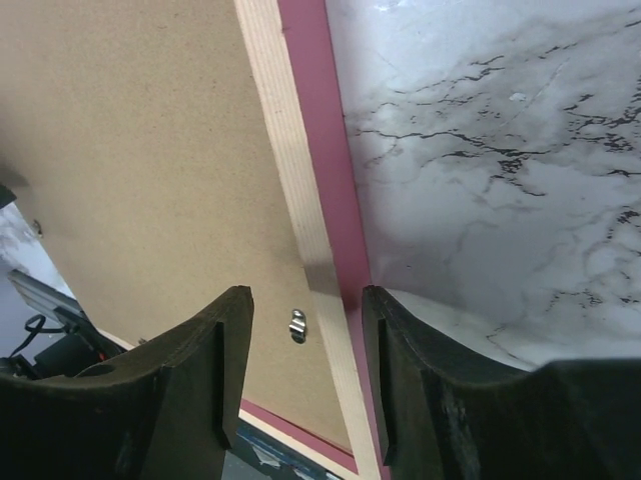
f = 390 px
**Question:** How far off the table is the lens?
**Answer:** 108 millimetres

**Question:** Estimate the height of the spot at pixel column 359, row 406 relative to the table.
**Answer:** 17 millimetres

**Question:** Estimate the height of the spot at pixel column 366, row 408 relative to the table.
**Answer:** 16 millimetres

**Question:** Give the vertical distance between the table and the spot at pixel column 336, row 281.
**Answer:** 16 millimetres

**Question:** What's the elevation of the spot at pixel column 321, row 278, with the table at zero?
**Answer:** 16 millimetres

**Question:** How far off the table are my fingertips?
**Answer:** 19 millimetres

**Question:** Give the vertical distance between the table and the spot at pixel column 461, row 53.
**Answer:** 0 millimetres

